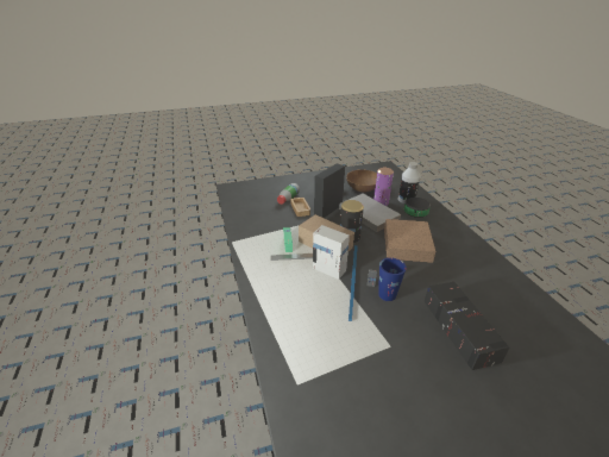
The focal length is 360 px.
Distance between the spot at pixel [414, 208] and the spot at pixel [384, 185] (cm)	12.8 cm
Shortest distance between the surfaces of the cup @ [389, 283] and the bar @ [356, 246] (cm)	6.3 cm
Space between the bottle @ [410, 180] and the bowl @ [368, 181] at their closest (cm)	7.7 cm
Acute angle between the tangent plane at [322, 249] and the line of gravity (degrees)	0°
